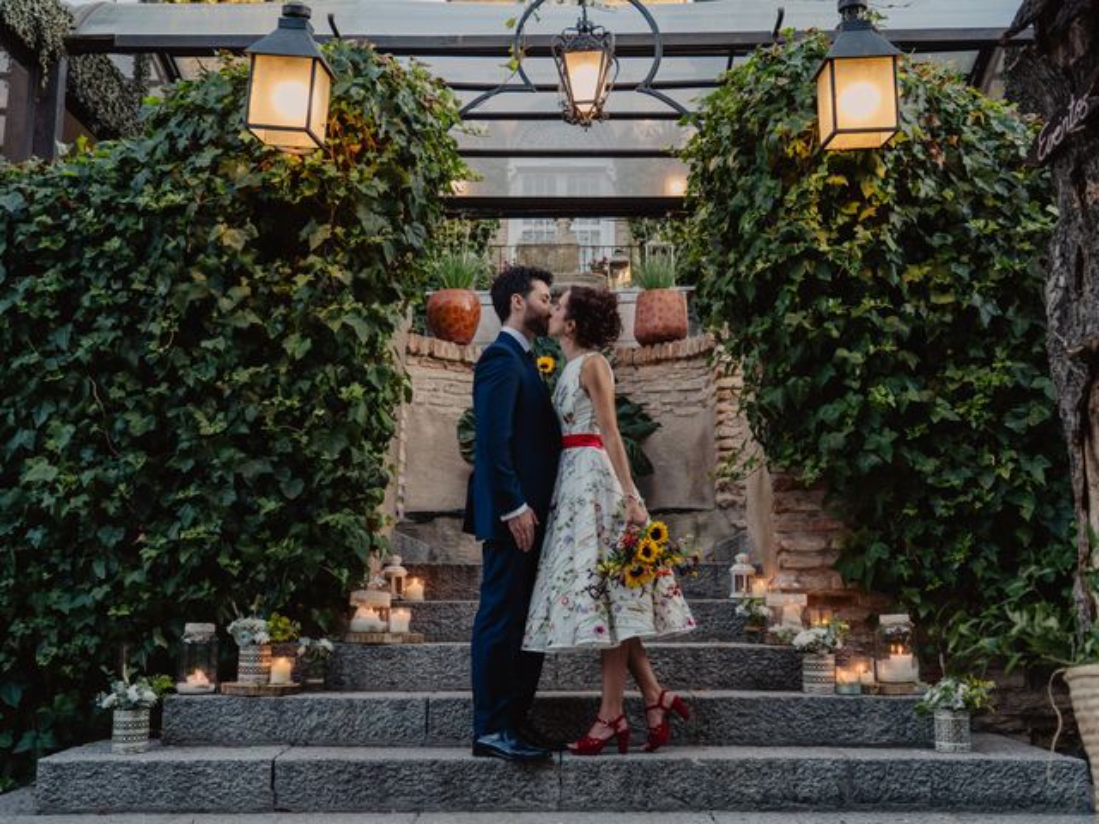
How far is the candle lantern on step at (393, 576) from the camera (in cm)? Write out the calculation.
Edges: (388, 558), (404, 597)
Actual size: about 21.9 cm
Size in pixels = sqrt((404 - 388)^2 + (597 - 558)^2) = 42 px
Focal length: about 970 px
Distance from the camera = focal length * actual size / size in pixels = 970 * 21.9 / 42 = 505.8 cm
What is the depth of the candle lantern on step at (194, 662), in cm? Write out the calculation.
Edges: (198, 622), (196, 694)
Actual size: about 29.9 cm
Size in pixels = sqrt((198 - 196)^2 + (694 - 622)^2) = 72 px
Distance from the camera = focal length * actual size / size in pixels = 970 * 29.9 / 72 = 402.8 cm
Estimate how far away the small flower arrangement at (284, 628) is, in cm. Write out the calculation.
Edges: (267, 628), (301, 629)
Actual size: about 14.4 cm
Size in pixels = sqrt((301 - 267)^2 + (629 - 628)^2) = 34 px
Distance from the camera = focal length * actual size / size in pixels = 970 * 14.4 / 34 = 410.8 cm
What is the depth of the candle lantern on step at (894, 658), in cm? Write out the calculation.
Edges: (898, 613), (897, 693)
Actual size: about 34.2 cm
Size in pixels = sqrt((898 - 897)^2 + (693 - 613)^2) = 80 px
Distance from the camera = focal length * actual size / size in pixels = 970 * 34.2 / 80 = 414.7 cm
